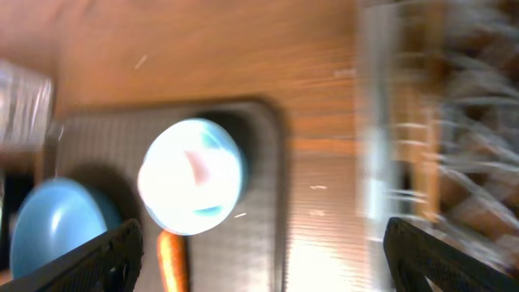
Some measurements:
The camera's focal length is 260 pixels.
[request] Estimate how much forward motion is left before the fingertips draw even with the bowl at pixel (69, 214). (in centimeters)
[reply] 24.7
[request] Need to know: does aligning with the bowl at pixel (69, 214) require a leftward move of the jaws? (yes/no)
[reply] yes
